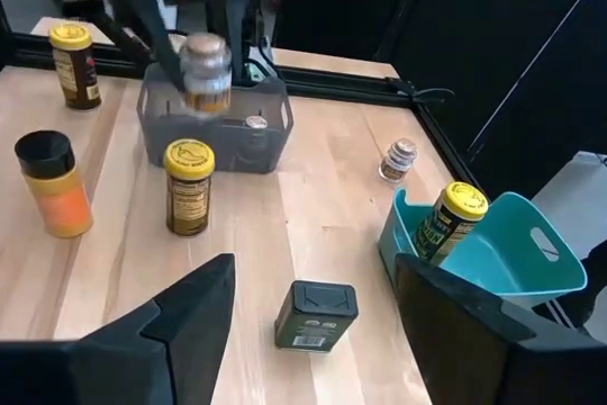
1. If this photo were mirrored by mistake, on which side of the yellow-topped jar near (460, 209) would the lid near (190, 159) appear, right or left?
[A] left [B] right
B
2. To get the yellow-topped jar near (460, 209) closer to the gripper, should someone slide it right or left in the camera image?
[A] right [B] left
B
